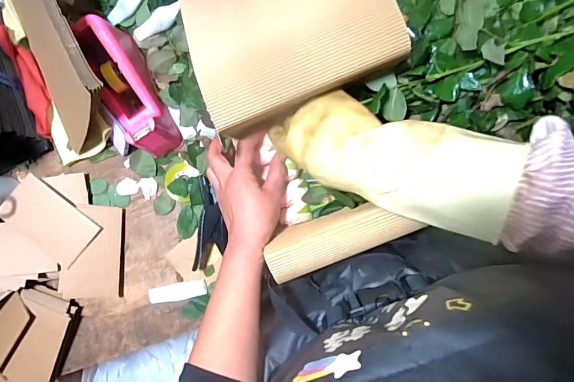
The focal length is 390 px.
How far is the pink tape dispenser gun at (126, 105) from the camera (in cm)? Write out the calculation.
Edge pixels: (91, 14), (160, 157)
True size ~ 22.9 cm
Apparent size = sqrt((160 - 91)**2 + (157 - 14)**2) = 159 px
Depth = focal length * true size / apparent size = 390 * 22.9 / 159 = 56.2 cm
